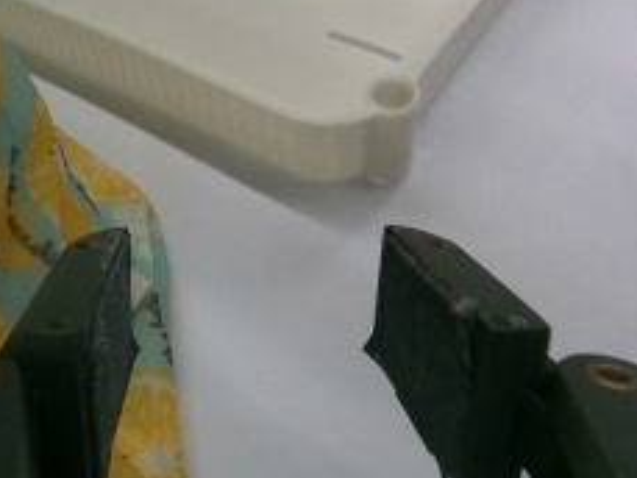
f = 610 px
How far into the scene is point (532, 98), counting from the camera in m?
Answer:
0.242 m.
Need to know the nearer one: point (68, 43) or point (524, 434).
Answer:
Point (524, 434).
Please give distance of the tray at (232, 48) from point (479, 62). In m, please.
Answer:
0.103 m.
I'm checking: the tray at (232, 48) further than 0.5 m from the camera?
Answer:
No.
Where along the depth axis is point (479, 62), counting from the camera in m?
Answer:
0.254 m.
